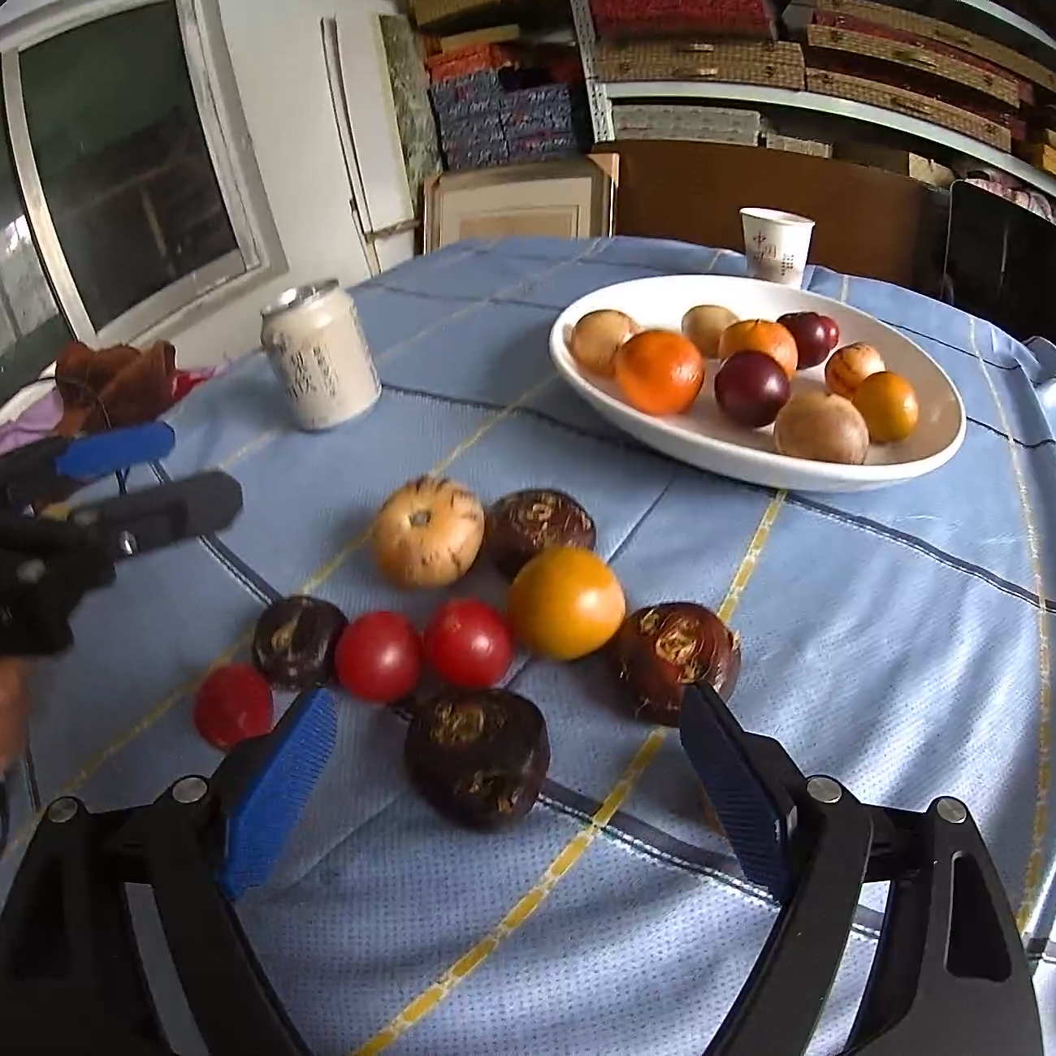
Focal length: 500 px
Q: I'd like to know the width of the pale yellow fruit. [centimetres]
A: 4 centimeters
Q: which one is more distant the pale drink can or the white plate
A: the pale drink can
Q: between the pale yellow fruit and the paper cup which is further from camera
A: the paper cup
